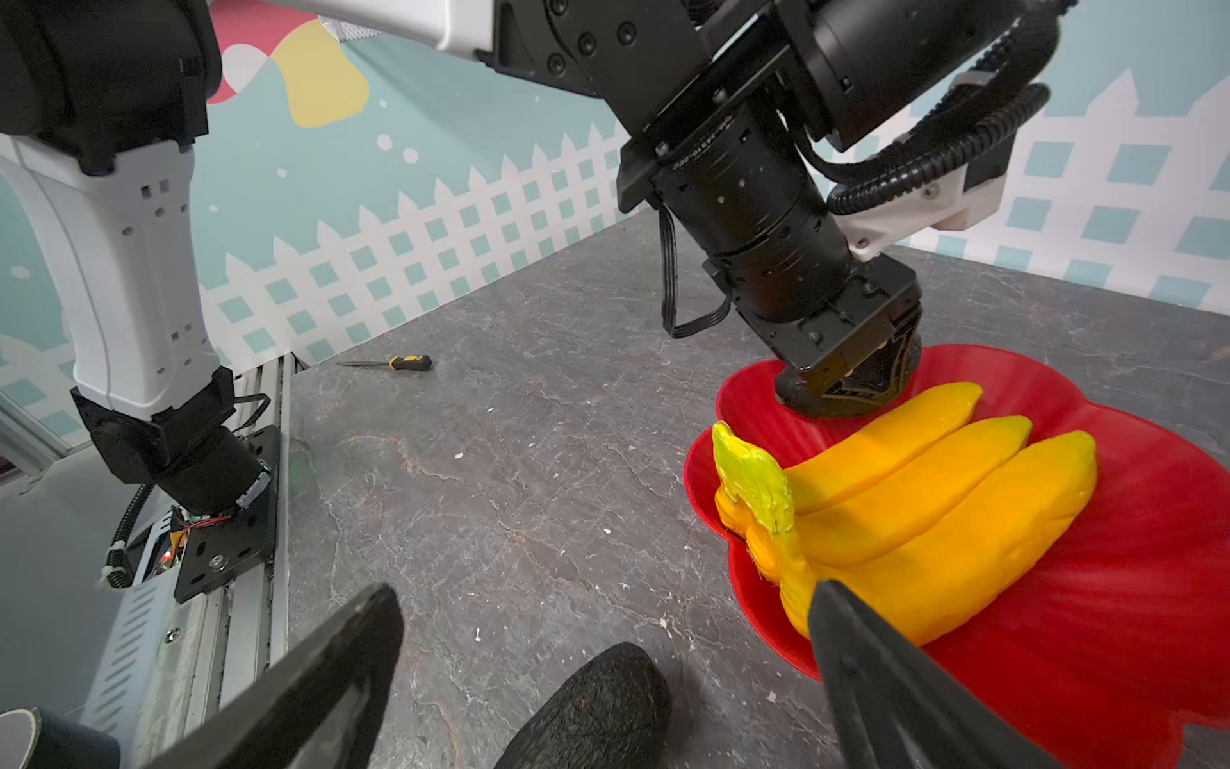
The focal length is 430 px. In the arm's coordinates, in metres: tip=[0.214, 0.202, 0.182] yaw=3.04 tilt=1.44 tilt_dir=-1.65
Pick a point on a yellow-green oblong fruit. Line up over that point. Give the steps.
Yellow-green oblong fruit: at (869, 524)
Spot straight below the gripper: below the image
Error right in the image ≈ 0.126 m
Error up in the image ≈ 0.100 m
Image right, in the arm's axes = (cos(yaw), sin(yaw)) = (cos(3.04), sin(3.04)) = (-0.995, 0.101)
Image up, in the arm's axes = (-sin(yaw), cos(yaw)) = (-0.101, -0.995)
Move = error right · image right + error up · image up = 0.126 · (-0.995, 0.101) + 0.100 · (-0.101, -0.995) = (-0.135, -0.087) m
Goal = tip + move = (0.214, 0.202) + (-0.135, -0.087) = (0.079, 0.115) m
Length of the move = √((-0.135)² + (-0.087)²) = 0.161 m
Lined up to begin with (within 0.02 m)? 0.161 ≥ 0.02, so no
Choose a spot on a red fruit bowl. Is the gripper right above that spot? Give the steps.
Red fruit bowl: at (1095, 655)
Spot straight below the gripper: below the image
Error right in the image ≈ 0.194 m
Error up in the image ≈ 0.038 m
Image right, in the arm's axes = (cos(yaw), sin(yaw)) = (cos(3.04), sin(3.04)) = (-0.995, 0.101)
Image up, in the arm's axes = (-sin(yaw), cos(yaw)) = (-0.101, -0.995)
Move = error right · image right + error up · image up = 0.194 · (-0.995, 0.101) + 0.038 · (-0.101, -0.995) = (-0.197, -0.018) m
Goal = tip + move = (0.214, 0.202) + (-0.197, -0.018) = (0.017, 0.184) m
Length of the move = √((-0.197)² + (-0.018)²) = 0.198 m
Lined up (within 0.02 m)? 0.198 ≥ 0.02, so no
